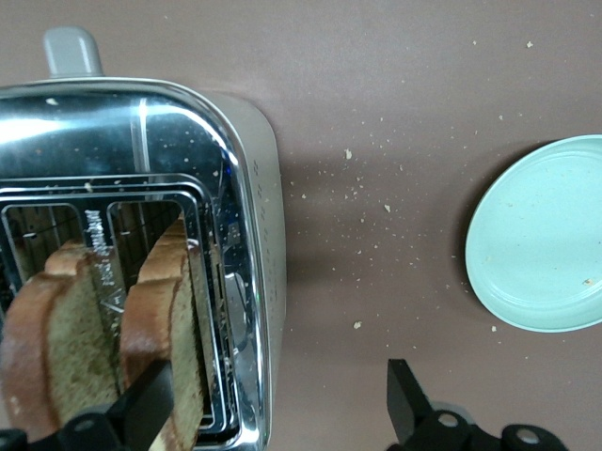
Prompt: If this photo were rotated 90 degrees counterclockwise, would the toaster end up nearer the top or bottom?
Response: bottom

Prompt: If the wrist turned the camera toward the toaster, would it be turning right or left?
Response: left

